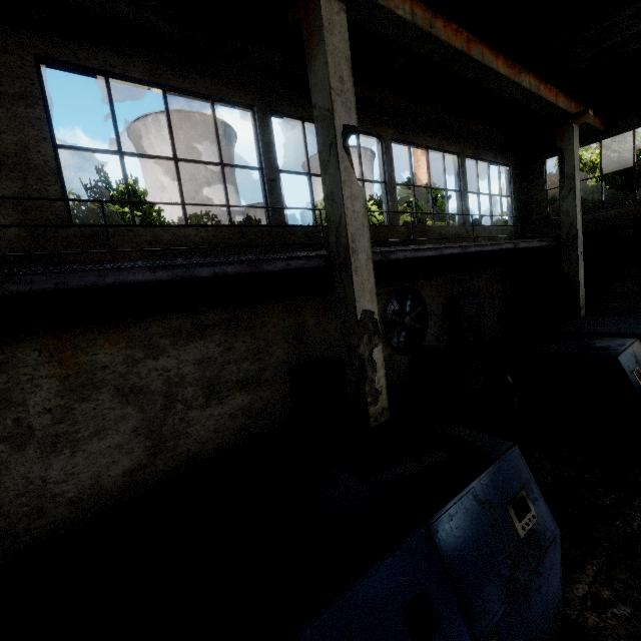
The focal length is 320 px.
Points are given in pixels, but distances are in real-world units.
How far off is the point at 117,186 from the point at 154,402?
41.6 ft

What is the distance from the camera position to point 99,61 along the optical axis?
5.45 metres

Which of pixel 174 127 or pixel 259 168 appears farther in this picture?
pixel 174 127

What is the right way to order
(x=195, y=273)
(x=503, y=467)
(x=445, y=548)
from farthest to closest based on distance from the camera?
(x=195, y=273)
(x=503, y=467)
(x=445, y=548)

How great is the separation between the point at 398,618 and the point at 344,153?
5079 mm

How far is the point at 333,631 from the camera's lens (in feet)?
5.49

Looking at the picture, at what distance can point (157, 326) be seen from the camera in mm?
6027

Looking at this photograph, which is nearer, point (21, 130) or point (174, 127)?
point (21, 130)

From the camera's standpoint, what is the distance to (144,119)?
6819 cm

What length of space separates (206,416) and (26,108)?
589cm

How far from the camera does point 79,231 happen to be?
210 inches

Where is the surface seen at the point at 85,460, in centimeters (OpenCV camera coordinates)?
(-397, 236, 542)

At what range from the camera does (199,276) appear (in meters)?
4.15

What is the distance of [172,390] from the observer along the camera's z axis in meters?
6.20

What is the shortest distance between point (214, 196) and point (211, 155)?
9.32m

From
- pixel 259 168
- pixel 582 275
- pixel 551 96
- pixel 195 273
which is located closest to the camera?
pixel 195 273

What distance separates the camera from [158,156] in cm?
605

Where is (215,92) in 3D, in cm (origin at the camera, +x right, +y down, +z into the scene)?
(-215, -468, 659)

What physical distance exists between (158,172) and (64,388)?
7998cm

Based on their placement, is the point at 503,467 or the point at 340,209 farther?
the point at 340,209

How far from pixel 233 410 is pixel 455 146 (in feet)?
38.1

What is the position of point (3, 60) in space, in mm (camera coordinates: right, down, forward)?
(-4714, -3865, 4766)

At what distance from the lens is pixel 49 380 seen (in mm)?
5129
